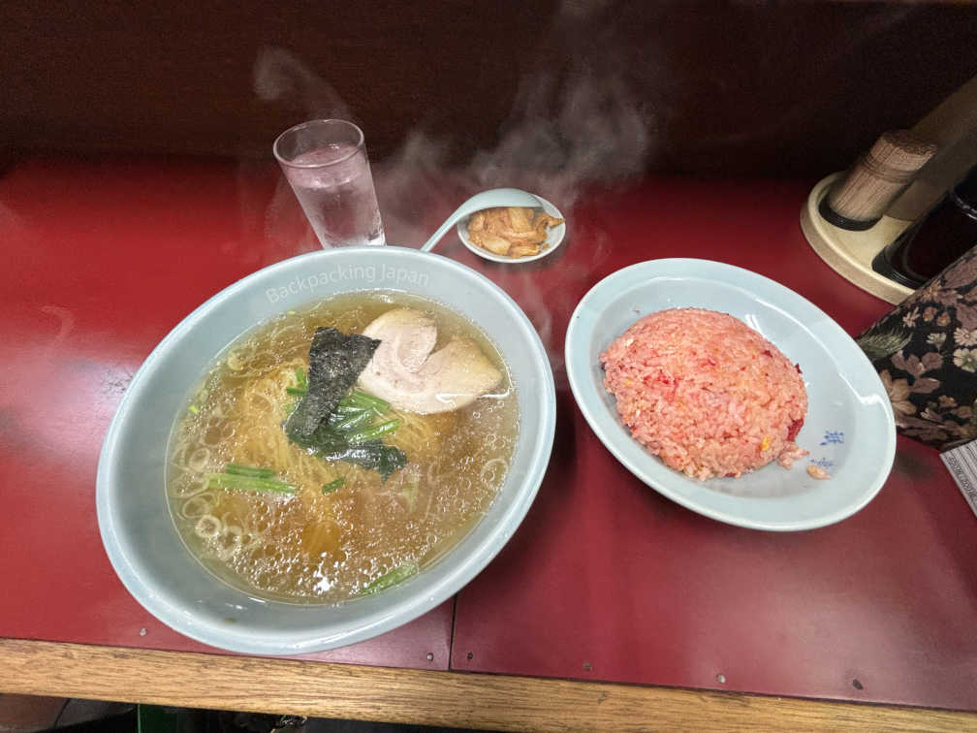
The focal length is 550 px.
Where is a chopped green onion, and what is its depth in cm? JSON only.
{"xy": [249, 483], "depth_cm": 29.3}
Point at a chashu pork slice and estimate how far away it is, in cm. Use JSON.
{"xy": [423, 366], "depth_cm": 33.4}
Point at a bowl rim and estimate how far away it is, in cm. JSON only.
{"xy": [408, 601], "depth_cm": 22.1}
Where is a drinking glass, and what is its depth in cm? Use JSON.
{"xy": [331, 180], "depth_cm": 35.6}
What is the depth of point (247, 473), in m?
0.296
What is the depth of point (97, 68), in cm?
42.6
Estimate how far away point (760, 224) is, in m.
0.440
